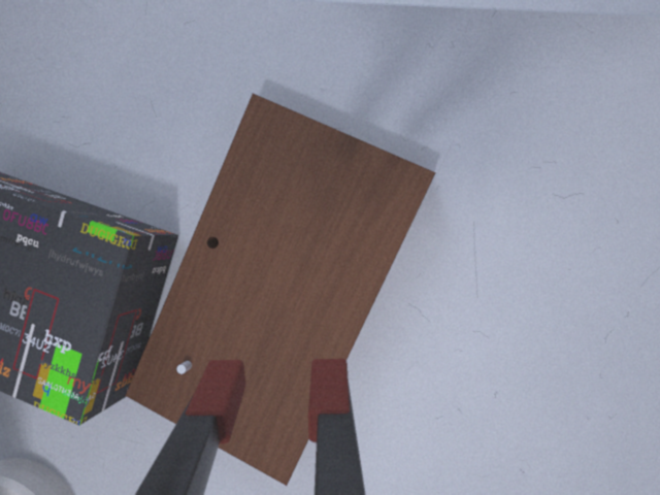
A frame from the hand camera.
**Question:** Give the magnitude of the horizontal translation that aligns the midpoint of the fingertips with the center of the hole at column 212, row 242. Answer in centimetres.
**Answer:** around 7.2 cm

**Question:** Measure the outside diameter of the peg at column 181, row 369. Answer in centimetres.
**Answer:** around 0.5 cm

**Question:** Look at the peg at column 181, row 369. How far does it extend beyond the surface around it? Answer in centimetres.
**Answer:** around 0.6 cm

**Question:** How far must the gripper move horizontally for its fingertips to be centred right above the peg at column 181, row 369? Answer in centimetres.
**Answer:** around 8.9 cm

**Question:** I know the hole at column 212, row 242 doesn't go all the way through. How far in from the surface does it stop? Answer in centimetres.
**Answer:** around 1.2 cm

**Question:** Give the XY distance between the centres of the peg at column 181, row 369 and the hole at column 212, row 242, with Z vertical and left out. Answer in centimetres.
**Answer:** around 6.7 cm

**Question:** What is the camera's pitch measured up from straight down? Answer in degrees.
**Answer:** around 9°

